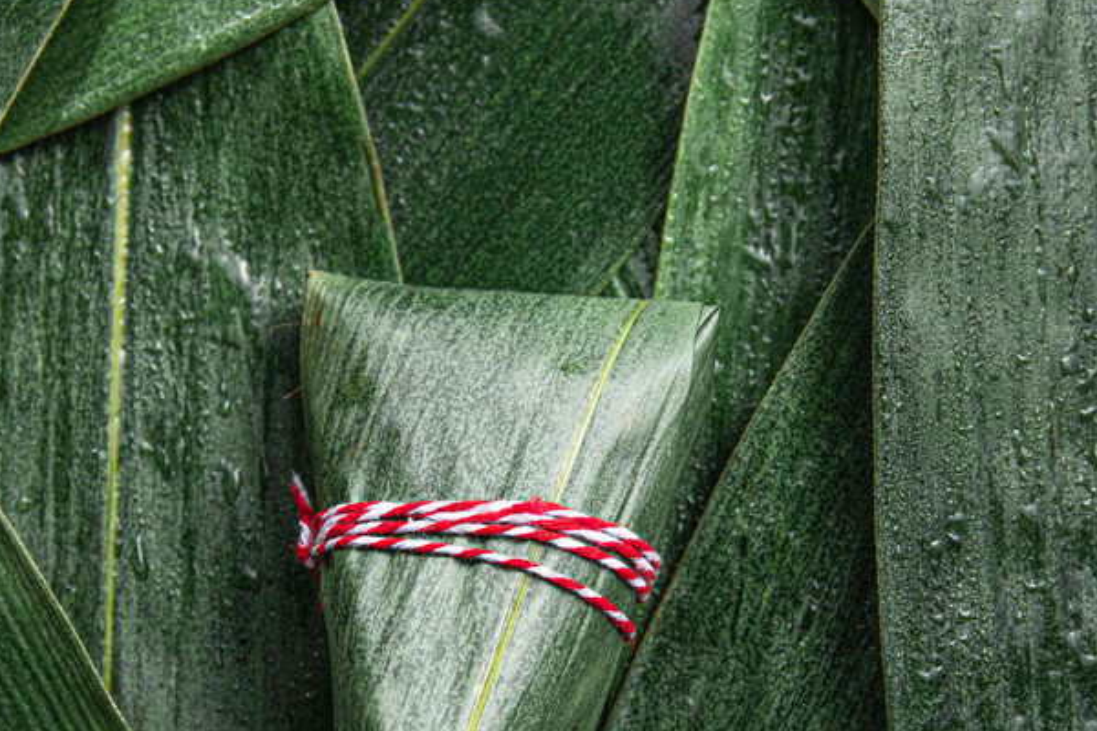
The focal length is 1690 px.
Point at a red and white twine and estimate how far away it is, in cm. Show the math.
Pixel: (487, 523)
Opposite edges: (298, 508), (659, 561)
Size in pixels = sqrt((659 - 298)**2 + (561 - 508)**2) = 365 px
True size ~ 5.2 cm
Depth = focal length * true size / size in pixels = 1690 * 5.2 / 365 = 24.1 cm
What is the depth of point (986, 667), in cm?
25.3
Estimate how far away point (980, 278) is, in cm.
25.3
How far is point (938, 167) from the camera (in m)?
0.253
